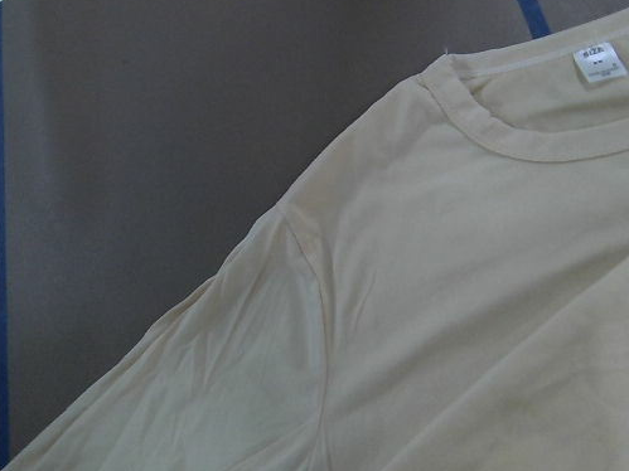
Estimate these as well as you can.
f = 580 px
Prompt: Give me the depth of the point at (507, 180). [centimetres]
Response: 32.4 centimetres

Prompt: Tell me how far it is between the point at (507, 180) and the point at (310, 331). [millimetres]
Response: 139 millimetres

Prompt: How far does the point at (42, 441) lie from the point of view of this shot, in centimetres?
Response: 37.1 centimetres

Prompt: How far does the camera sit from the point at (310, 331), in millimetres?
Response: 336 millimetres

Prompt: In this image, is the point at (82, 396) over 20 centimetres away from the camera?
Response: yes

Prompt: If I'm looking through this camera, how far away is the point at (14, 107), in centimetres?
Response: 46.7 centimetres

